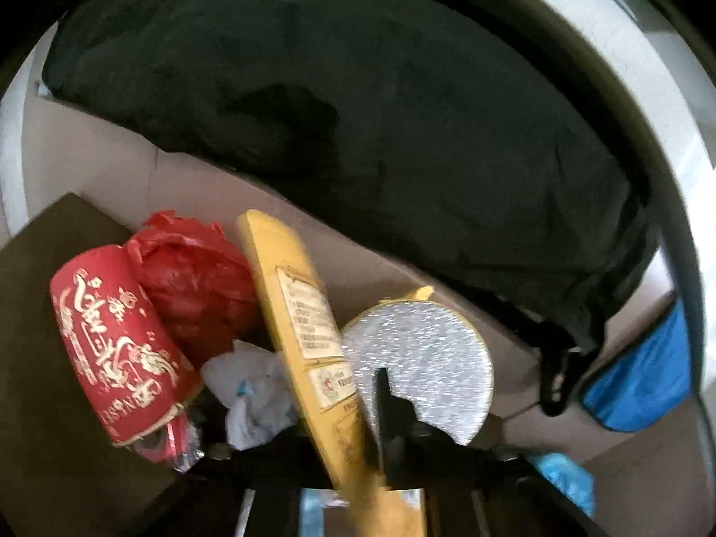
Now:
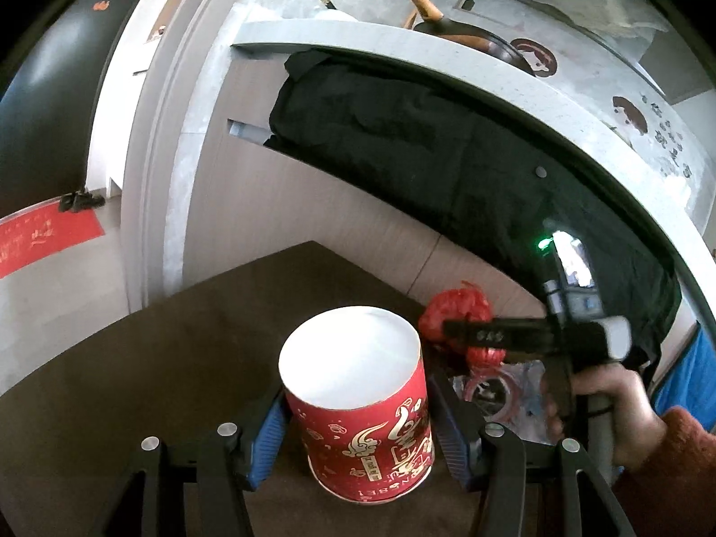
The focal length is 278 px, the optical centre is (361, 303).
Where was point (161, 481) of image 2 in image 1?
on the gripper
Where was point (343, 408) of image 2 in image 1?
moved
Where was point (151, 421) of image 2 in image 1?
out of view
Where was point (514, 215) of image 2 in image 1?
[219, 71]
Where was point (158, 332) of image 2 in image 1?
out of view
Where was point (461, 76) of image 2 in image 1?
out of view
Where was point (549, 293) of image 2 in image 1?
moved
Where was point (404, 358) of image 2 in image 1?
moved
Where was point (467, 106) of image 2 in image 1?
out of view
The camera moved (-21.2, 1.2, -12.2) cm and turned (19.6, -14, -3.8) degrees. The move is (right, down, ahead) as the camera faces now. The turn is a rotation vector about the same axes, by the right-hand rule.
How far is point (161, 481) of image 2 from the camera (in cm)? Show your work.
Same point in image 1: it moves with the camera, so can't triangulate
Depth ≈ 4.9 cm
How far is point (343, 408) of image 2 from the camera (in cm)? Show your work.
Same point in image 1: it moved, so can't triangulate
Depth ≈ 8.1 cm
